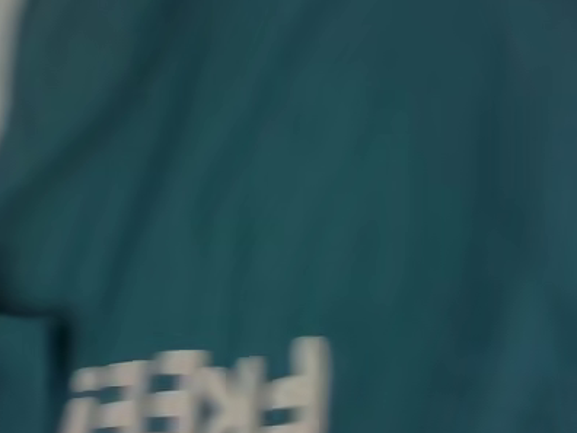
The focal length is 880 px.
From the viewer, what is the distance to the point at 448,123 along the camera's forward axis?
0.358 meters

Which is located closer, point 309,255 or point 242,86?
point 309,255

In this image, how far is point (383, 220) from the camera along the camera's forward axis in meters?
0.362

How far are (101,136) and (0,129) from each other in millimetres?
131

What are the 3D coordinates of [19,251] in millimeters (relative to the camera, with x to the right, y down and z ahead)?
(-170, 22, 550)

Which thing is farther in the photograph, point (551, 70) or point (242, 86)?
point (242, 86)

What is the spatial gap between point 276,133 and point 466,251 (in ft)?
0.430

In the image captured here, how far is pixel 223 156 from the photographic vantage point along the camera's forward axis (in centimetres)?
44.7

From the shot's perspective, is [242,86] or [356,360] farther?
[242,86]

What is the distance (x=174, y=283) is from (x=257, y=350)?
0.074 meters

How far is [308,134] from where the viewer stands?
41.1 centimetres

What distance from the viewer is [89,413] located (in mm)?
447

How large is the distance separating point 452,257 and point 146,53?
10.50 inches

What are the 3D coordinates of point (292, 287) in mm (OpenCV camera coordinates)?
(2, 31, 383)

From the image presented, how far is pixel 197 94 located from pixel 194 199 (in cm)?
6.5

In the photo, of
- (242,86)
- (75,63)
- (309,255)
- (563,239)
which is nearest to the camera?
(563,239)

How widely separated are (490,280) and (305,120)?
13.4 centimetres

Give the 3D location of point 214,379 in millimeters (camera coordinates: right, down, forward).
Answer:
(-33, 74, 396)

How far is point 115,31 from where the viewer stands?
568 millimetres

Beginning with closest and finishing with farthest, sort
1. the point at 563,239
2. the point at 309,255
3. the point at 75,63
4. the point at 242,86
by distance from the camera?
the point at 563,239 → the point at 309,255 → the point at 242,86 → the point at 75,63

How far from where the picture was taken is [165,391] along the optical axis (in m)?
0.416

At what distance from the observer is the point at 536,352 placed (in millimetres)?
295

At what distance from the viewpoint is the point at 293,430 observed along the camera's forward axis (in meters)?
0.355
